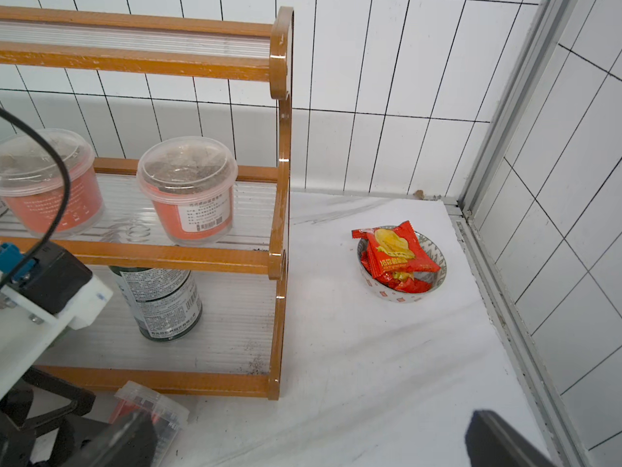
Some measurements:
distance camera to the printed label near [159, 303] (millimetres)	336
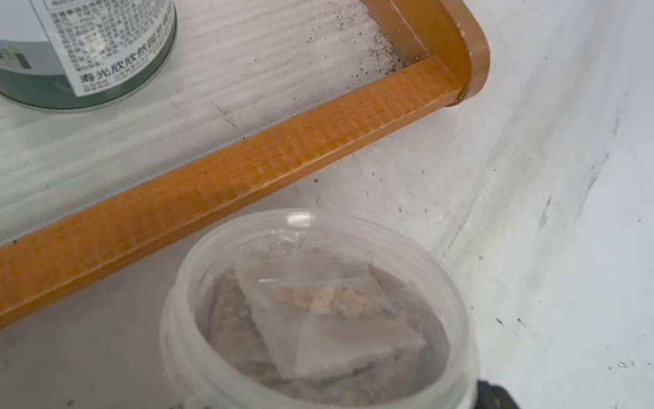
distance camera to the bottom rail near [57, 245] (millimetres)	131
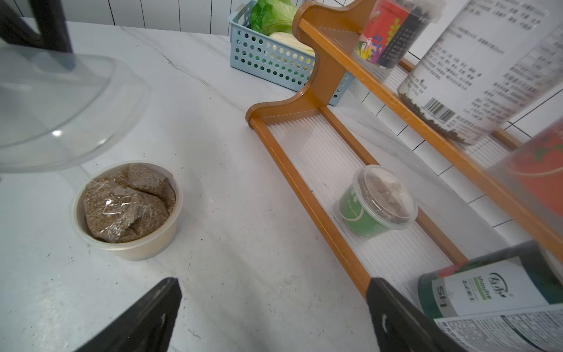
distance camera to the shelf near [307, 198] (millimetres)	272
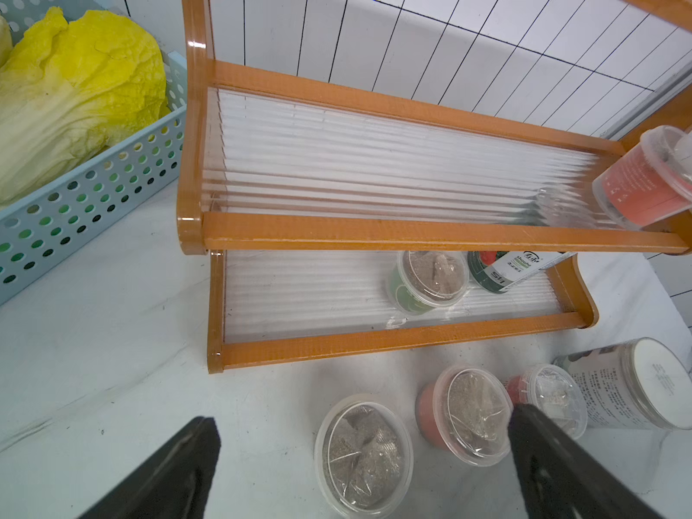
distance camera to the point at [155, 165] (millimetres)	292
